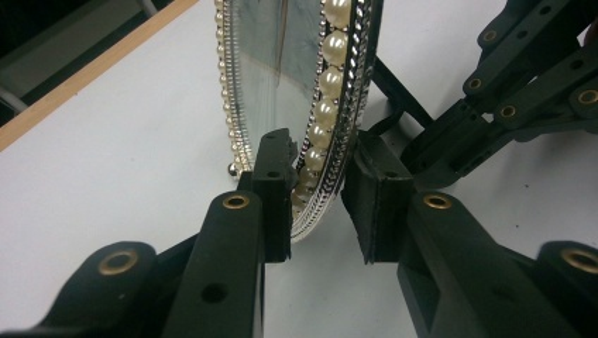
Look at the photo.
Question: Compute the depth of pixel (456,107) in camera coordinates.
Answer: approximately 132 mm

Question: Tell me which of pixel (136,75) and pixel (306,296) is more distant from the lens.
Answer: pixel (136,75)

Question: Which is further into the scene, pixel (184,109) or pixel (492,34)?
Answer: pixel (184,109)

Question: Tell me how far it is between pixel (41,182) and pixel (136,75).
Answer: approximately 136 mm

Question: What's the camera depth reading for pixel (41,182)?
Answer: approximately 248 mm

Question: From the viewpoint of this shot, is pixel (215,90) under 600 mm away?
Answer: yes

